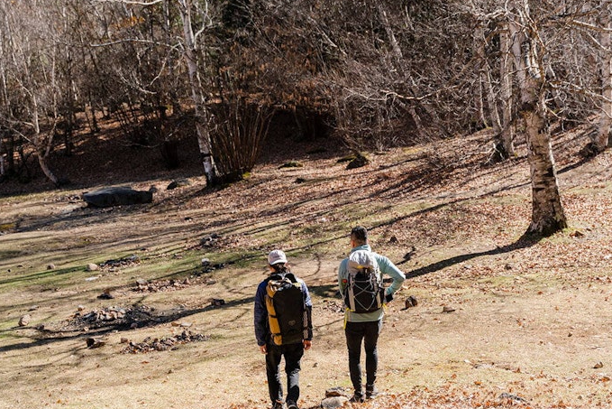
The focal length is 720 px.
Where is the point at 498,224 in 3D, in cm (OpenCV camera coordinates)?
(394, 40, 1466)

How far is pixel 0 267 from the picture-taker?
16067mm

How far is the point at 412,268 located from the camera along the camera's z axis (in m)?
12.9

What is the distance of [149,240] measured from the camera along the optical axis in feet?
58.1

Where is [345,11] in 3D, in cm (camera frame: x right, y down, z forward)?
(140, -682, 2526)

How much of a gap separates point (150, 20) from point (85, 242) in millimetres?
16261

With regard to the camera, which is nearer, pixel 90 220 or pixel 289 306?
pixel 289 306

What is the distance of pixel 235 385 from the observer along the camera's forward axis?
8.34 m

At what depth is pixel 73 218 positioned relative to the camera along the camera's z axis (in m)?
22.6

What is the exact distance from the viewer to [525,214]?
15.0 m

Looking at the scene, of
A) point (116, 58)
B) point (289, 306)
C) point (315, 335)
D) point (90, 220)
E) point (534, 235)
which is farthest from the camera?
point (116, 58)

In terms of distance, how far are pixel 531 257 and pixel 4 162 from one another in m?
28.5

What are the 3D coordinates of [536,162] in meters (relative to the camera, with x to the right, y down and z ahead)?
(4.18, -0.75, 12.92)

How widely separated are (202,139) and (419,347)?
17.2 meters

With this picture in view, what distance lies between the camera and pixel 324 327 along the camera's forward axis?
1011 cm

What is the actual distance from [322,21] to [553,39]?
14020 millimetres

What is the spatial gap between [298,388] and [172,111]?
1168 inches

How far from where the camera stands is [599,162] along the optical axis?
61.2ft

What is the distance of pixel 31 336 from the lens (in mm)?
10841

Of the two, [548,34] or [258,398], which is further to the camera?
[548,34]

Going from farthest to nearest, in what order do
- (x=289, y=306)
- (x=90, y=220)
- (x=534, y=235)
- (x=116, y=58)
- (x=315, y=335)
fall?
1. (x=116, y=58)
2. (x=90, y=220)
3. (x=534, y=235)
4. (x=315, y=335)
5. (x=289, y=306)

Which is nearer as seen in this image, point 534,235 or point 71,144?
point 534,235

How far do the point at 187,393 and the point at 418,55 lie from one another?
47.8 ft
